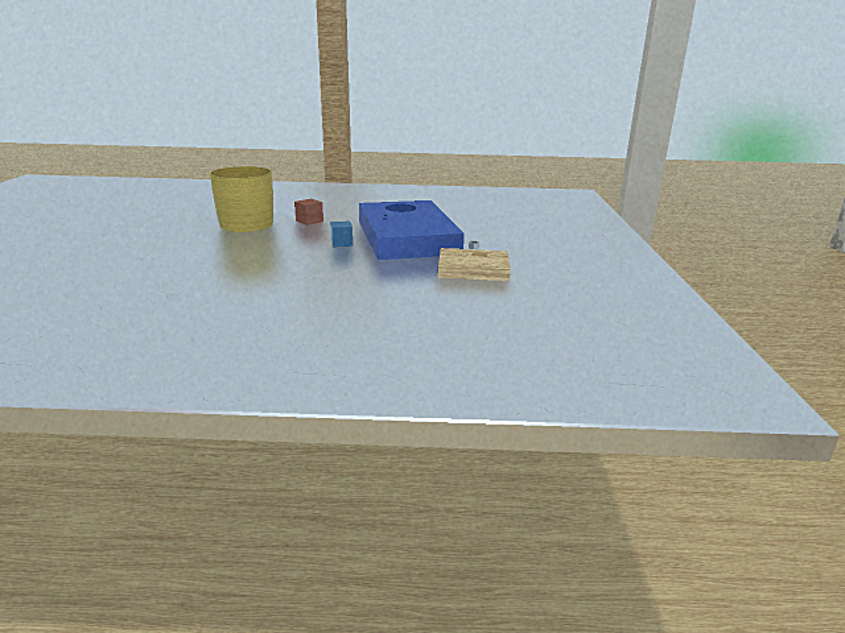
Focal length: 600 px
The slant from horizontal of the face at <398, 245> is 90°.
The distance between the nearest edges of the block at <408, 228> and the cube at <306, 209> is 6.0 cm.
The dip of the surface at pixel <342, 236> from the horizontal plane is 90°.
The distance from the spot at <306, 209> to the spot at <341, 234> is 13.1 cm.
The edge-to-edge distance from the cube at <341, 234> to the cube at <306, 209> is 9.7 cm.
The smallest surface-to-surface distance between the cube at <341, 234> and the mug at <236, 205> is 12.5 cm.
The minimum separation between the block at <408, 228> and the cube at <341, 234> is 2.6 cm.
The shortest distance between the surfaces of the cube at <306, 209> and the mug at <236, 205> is 3.4 cm.
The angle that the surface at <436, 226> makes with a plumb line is 90°.
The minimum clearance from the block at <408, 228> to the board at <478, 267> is 1.4 cm.
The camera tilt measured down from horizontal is 25°.
